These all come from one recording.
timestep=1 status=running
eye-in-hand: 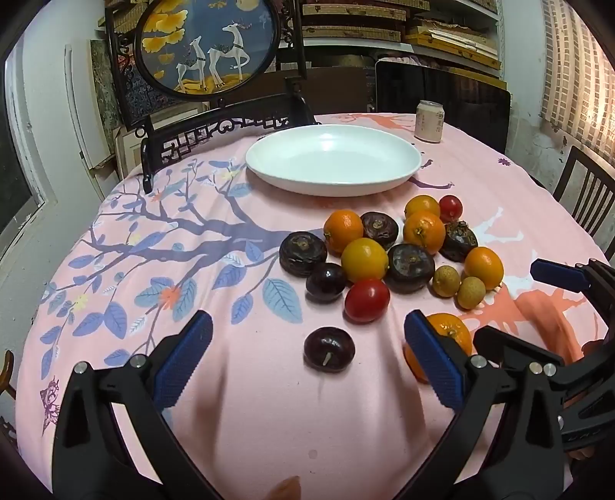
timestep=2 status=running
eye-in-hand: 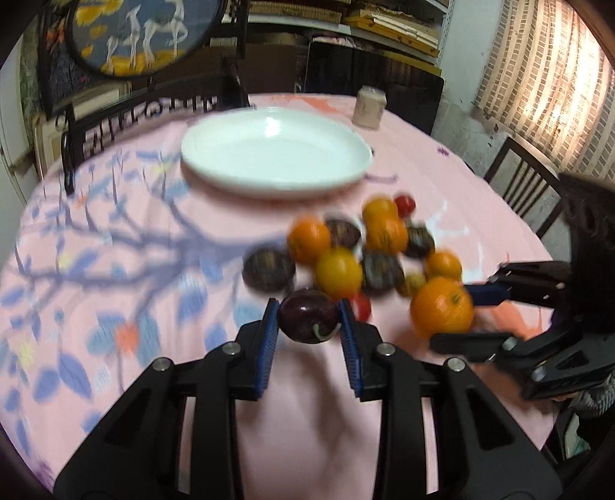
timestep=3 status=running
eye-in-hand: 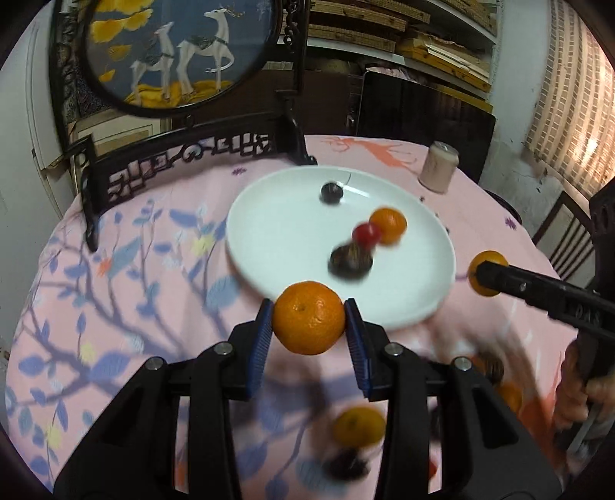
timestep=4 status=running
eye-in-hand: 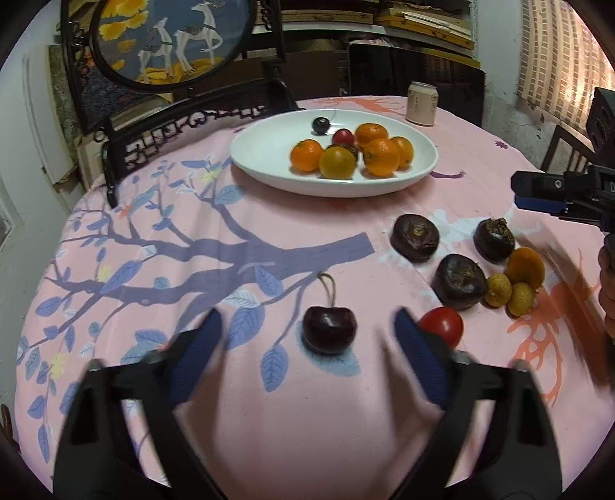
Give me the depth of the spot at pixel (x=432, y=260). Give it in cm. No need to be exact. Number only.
17

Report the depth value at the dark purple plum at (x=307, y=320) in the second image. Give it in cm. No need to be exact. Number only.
11

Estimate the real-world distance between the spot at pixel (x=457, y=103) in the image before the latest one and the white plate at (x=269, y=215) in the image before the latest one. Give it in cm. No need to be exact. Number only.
128

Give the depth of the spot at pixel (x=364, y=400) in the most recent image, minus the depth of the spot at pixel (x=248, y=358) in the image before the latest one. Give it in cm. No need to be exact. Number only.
3

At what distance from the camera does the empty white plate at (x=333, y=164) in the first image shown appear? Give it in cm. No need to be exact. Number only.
34

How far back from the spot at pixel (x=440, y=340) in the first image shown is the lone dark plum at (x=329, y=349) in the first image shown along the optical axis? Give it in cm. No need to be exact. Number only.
5

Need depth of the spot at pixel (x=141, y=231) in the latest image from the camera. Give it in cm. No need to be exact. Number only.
21

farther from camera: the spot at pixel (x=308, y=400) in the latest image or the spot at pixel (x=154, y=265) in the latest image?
spot at pixel (x=154, y=265) in the latest image

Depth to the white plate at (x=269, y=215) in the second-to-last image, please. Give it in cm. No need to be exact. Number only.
28

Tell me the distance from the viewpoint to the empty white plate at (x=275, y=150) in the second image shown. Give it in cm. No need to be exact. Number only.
32

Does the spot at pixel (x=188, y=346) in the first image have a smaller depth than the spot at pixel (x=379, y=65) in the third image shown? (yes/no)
yes

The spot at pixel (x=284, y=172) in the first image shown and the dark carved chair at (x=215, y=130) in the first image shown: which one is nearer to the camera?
spot at pixel (x=284, y=172) in the first image shown

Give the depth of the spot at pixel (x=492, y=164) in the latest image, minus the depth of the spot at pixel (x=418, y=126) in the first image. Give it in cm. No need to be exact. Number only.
-15

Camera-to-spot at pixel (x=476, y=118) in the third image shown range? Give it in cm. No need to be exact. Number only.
97

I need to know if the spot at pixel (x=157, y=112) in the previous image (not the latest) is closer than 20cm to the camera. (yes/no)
no

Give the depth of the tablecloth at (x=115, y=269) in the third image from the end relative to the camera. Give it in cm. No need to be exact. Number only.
16

